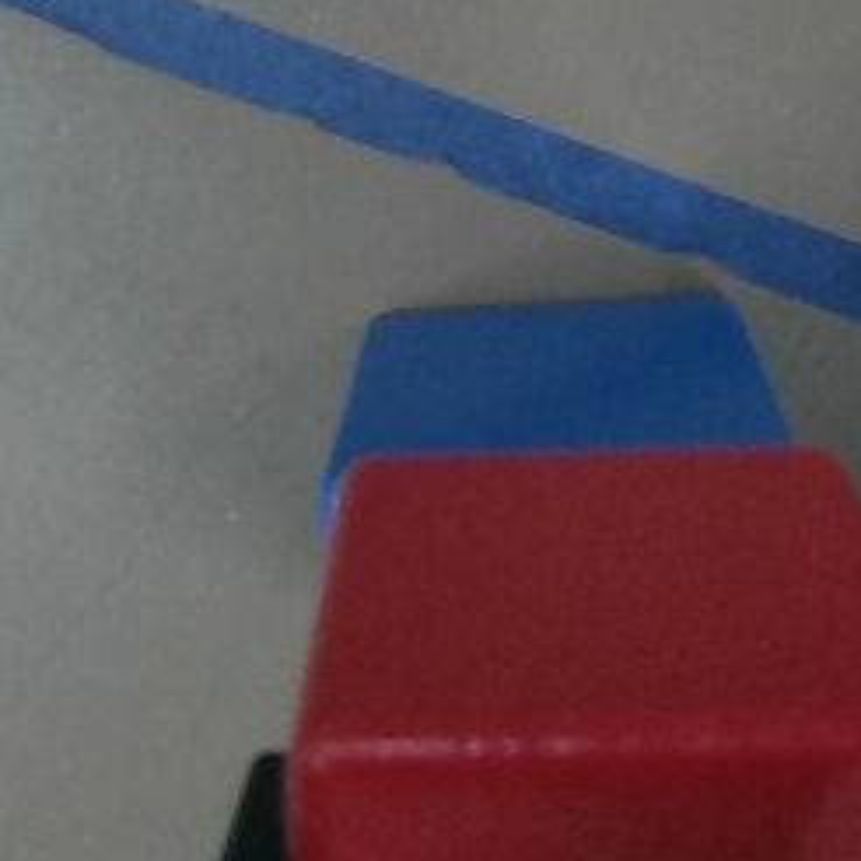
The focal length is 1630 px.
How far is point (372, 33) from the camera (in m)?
0.201
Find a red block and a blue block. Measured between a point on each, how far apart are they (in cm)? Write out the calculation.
Red block: pixel (635, 775), depth ≈ 11.4 cm
Blue block: pixel (572, 372), depth ≈ 18.9 cm
Difference in the image plane ≈ 2.3 cm
Depth difference = 18.9 − 11.4 = 7.5 cm
Distance = √(difference in the image plane² + depth difference²) = √(2.3² + 7.5²) = 7.8 cm
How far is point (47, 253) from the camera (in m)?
0.210
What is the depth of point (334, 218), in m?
0.208
